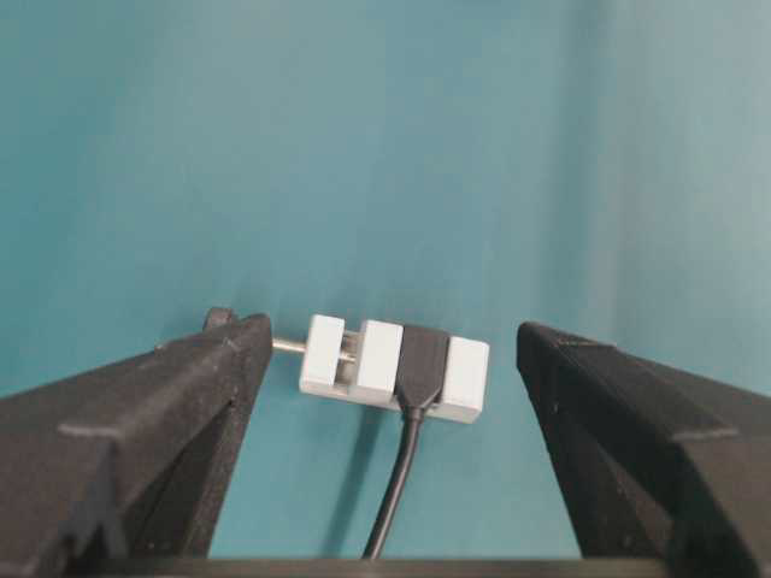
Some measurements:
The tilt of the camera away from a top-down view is 24°.
